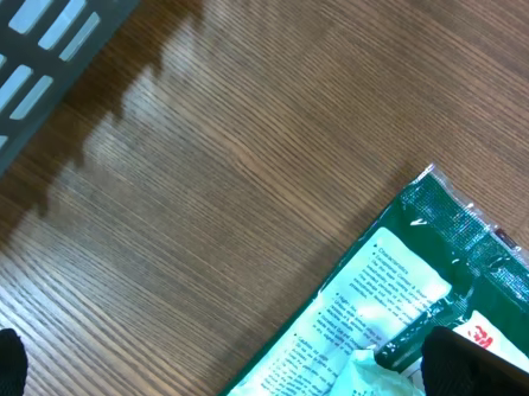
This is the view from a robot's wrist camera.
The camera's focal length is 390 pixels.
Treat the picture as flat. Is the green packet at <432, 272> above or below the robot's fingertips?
The green packet at <432, 272> appears above the robot's fingertips in the picture.
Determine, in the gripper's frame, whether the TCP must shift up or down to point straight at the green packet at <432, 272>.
Go down.
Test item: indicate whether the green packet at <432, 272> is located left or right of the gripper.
I'd say right.
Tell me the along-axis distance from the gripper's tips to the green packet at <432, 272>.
The green packet at <432, 272>: 11.4 cm.
